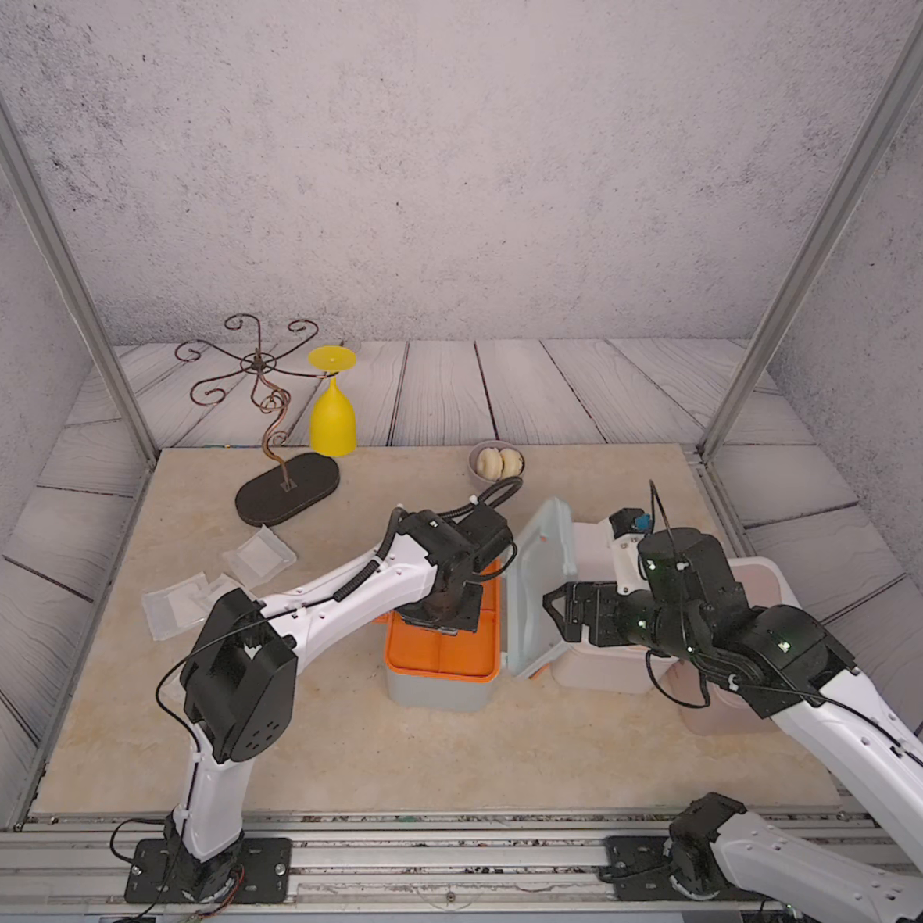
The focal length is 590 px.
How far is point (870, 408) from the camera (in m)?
0.85
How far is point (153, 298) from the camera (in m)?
1.01
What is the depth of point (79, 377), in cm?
102.6
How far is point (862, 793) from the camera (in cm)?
44.1
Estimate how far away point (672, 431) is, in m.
1.24
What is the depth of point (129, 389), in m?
1.14
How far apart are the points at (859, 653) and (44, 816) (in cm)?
119.2
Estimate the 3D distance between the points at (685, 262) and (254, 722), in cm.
94.7
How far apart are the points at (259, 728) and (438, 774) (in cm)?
42.4
